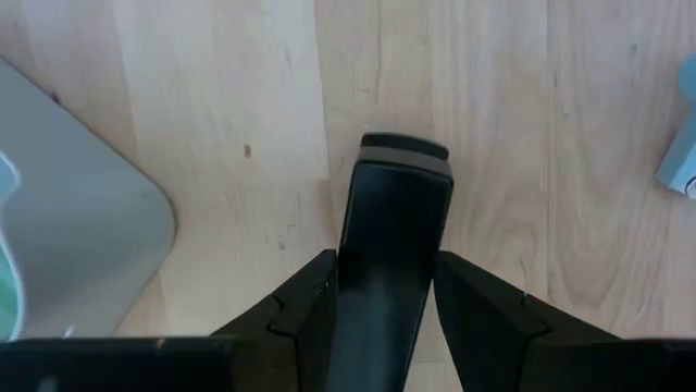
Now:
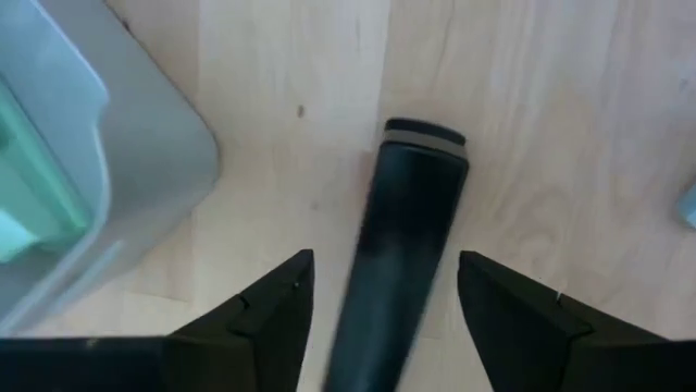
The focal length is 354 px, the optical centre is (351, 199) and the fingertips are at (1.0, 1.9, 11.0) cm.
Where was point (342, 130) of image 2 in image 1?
[293, 161]
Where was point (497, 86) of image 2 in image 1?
[442, 84]
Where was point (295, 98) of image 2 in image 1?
[238, 138]
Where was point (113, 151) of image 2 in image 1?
[19, 235]
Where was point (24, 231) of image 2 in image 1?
out of view
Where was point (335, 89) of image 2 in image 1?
[277, 121]
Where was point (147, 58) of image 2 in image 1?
[78, 124]
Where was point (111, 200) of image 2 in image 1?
[24, 296]
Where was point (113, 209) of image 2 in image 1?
[32, 300]
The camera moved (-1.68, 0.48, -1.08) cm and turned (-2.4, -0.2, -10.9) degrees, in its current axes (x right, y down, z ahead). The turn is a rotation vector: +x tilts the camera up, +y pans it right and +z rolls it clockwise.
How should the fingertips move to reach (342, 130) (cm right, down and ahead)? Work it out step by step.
Same point in image 1: (293, 161)
Lens distortion: small
Corrected for the turn = (293, 161) rotated by (2.4, 0.2, 10.9) degrees = (304, 136)
Disparity in x = 304 - 342 = -38 px
Pixels from centre = 304 - 351 = -47 px
Depth = (focal length * move right - pixels from centre * move ahead) / disparity = (354 * (-1.68) - (-47) * (-1.08)) / (-38) = (-594.72 - 50.76) / (-38) = -645.48 / (-38) = 17.0 cm
Right of the camera = (x - centre x) * depth / focal length = (342 - 351) * 17.0 / 354 = -0.4 cm
Down from the camera = (y - centre y) * depth / focal length = (130 - 199) * 17.0 / 354 = -3.3 cm
From the fingertips = (right, down, depth) - fingertips = (-0.4, -3.3, 17.0) - (1.0, 1.9, 11.0) = (-1.4, -5.2, 6.0) cm
Between the fingers? no
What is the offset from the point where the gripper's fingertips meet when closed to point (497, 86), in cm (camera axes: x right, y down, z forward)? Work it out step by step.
Same point in image 1: (442, 84)
Lens distortion: small
Corrected for the turn = (442, 84) rotated by (2.4, 0.2, 10.9) degrees = (466, 87)
Disparity in x = 466 - 497 = -31 px
Pixels from centre = 466 - 351 = 115 px
Depth = (focal length * move right - pixels from centre * move ahead) / disparity = (354 * (-1.68) - 115 * (-1.08)) / (-31) = (-594.72 - (-124.2)) / (-31) = -470.52 / (-31) = 15.2 cm
Right of the camera = (x - centre x) * depth / focal length = (497 - 351) * 15.2 / 354 = 6.3 cm
Down from the camera = (y - centre y) * depth / focal length = (86 - 199) * 15.2 / 354 = -4.9 cm
From the fingertips = (right, down, depth) - fingertips = (6.3, -4.9, 15.2) - (1.0, 1.9, 11.0) = (5.3, -6.8, 4.2) cm
Between the fingers? no
